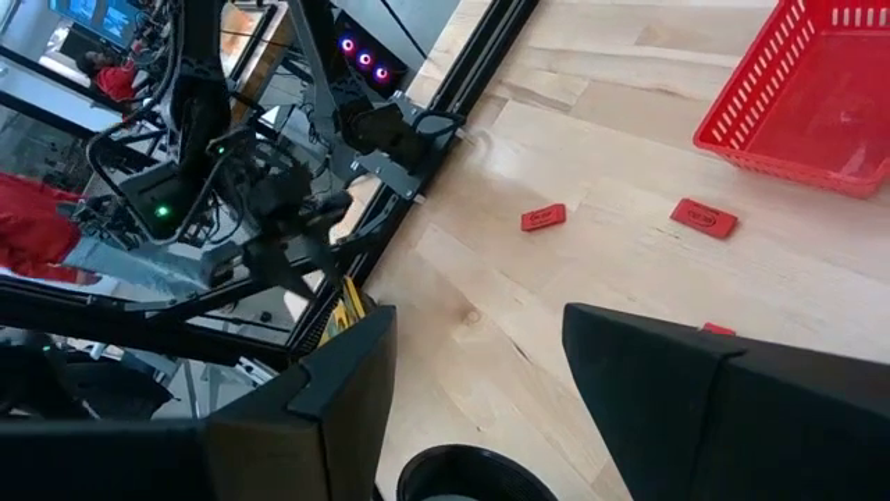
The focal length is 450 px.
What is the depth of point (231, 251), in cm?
44.6
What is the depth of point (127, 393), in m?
2.053
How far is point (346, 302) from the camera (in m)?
0.569
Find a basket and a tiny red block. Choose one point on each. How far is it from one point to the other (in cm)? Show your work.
Basket: pixel (796, 124), depth ≈ 34.4 cm
Tiny red block: pixel (693, 215), depth ≈ 37.4 cm
Difference in the image plane ≈ 9.3 cm
Depth difference = 37.4 − 34.4 = 3.0 cm
Total distance = √(difference in the image plane² + depth difference²) = √(9.3² + 3.0²) = 9.8 cm
